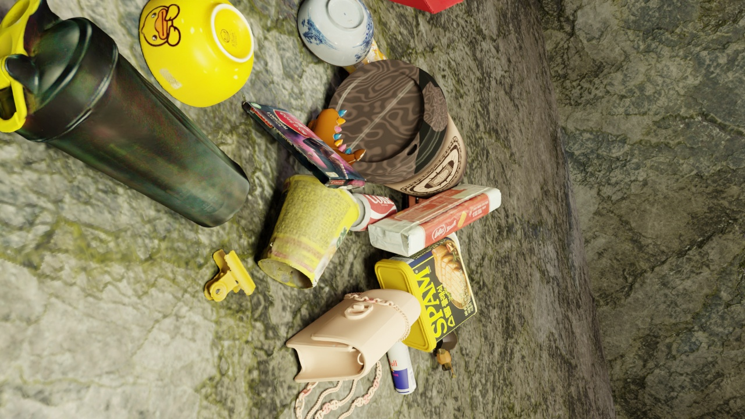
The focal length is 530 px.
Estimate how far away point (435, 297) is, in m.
0.730
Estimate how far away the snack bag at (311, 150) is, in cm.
61.4
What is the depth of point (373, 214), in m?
0.756
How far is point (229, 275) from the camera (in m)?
0.522
